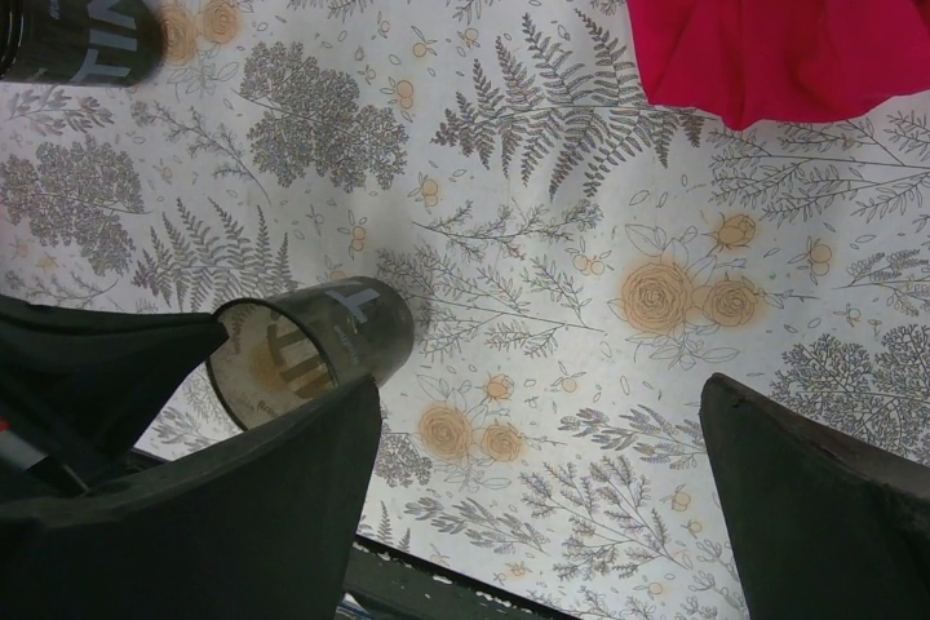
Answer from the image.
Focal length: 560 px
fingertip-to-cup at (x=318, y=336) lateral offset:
Left: 11 cm
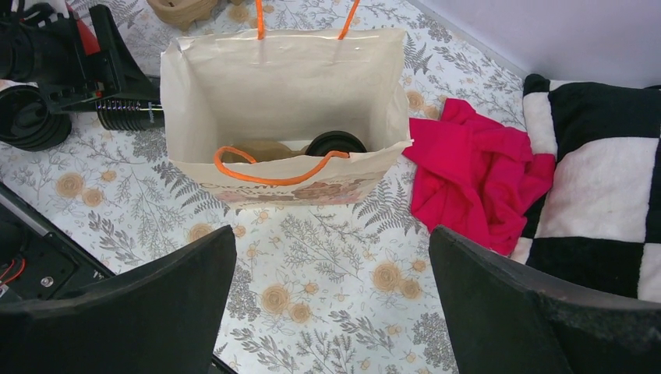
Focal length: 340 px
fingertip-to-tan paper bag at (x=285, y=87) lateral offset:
Left: 6 cm
